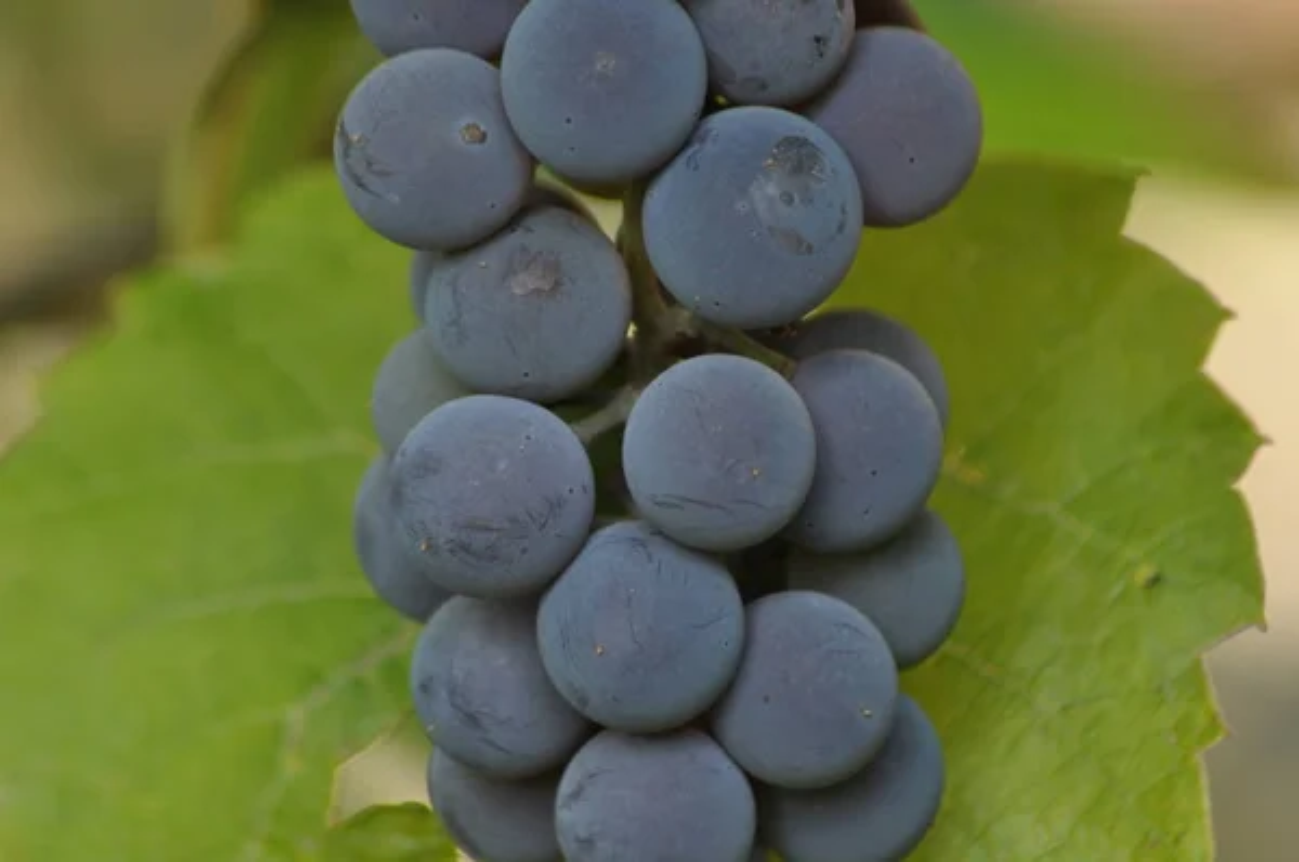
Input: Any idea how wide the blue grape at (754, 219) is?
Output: Roughly 1.5 centimeters.
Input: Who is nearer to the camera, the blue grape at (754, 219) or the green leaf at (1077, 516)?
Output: The blue grape, I think.
